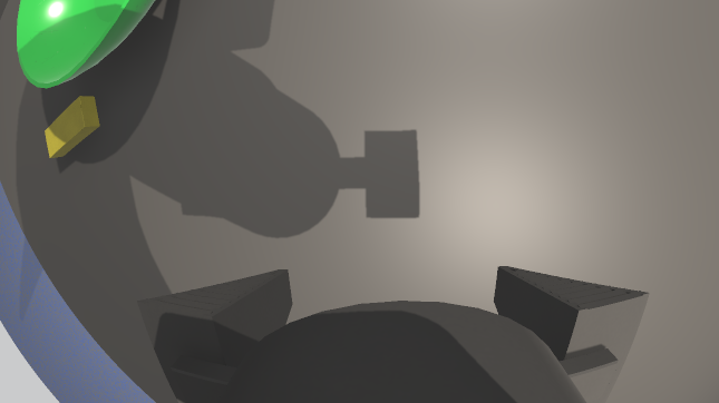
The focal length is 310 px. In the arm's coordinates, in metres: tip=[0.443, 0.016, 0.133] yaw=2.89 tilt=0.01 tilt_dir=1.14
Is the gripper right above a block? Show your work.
Block: pixel (71, 126)
Spot straight below the gripper: (391, 231)
Gap right in the picture ≈ -0.230 m
Gap up in the picture ≈ 0.075 m
Picture right, in the arm's axes = (cos(yaw), sin(yaw)) = (cos(2.89), sin(2.89)) = (-0.969, 0.249)
Picture up, in the arm's axes = (-sin(yaw), cos(yaw)) = (-0.249, -0.969)
Move = gap right × picture right + gap up × picture up = -0.230 × (-0.969, 0.249) + 0.075 × (-0.249, -0.969) = (0.204, -0.130) m
Goal = tip + move = (0.443, 0.016) + (0.204, -0.130) = (0.647, -0.114) m
Length of the move = √(0.204² + (-0.130)²) = 0.242 m
Lined up (within 0.02 m)? 0.242 ≥ 0.02, so no
